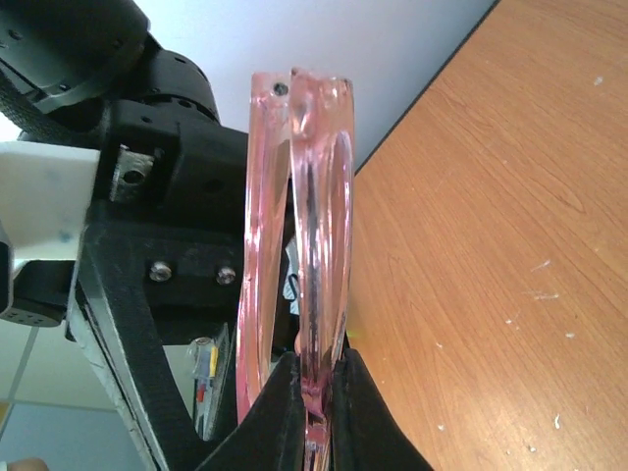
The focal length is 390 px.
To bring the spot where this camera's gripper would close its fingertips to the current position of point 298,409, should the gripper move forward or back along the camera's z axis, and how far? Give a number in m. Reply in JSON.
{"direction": "back", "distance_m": 0.023}

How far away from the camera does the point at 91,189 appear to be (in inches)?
4.71

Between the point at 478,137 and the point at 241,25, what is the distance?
372mm

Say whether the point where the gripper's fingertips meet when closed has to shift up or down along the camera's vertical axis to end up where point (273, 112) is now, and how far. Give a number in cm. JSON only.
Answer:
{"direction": "up", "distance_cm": 6.3}

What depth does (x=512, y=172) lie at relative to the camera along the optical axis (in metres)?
0.412

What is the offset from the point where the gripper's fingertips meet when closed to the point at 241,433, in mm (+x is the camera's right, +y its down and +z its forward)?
(-12, -3, -39)

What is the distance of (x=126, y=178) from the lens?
4.62 inches

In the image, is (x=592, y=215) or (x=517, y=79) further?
(x=517, y=79)

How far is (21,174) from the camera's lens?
0.112 meters

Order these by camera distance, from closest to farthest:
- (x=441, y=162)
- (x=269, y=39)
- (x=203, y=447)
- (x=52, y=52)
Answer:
(x=203, y=447)
(x=52, y=52)
(x=441, y=162)
(x=269, y=39)

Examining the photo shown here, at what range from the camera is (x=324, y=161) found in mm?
88

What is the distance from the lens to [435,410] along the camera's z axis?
398 millimetres

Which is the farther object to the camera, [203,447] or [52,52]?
[52,52]

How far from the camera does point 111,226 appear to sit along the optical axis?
10.9cm

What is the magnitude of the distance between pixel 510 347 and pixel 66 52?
388 millimetres

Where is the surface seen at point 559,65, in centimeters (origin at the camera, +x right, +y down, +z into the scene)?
(26.2, -18.0, 40.5)

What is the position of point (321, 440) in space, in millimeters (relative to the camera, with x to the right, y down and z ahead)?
(2, 44, 81)

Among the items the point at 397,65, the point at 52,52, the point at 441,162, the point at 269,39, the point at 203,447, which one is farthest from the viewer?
the point at 397,65

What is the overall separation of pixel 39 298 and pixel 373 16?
0.574 meters

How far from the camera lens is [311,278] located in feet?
0.279

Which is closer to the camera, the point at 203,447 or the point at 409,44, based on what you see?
the point at 203,447

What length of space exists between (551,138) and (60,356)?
1.531m

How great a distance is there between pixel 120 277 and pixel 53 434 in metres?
1.779

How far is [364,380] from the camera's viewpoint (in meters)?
0.074

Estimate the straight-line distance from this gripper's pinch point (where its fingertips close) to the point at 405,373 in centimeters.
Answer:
38.8

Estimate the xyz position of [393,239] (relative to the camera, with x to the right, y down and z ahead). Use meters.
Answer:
(0.112, 0.009, 0.538)

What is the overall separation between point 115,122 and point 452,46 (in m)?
0.652
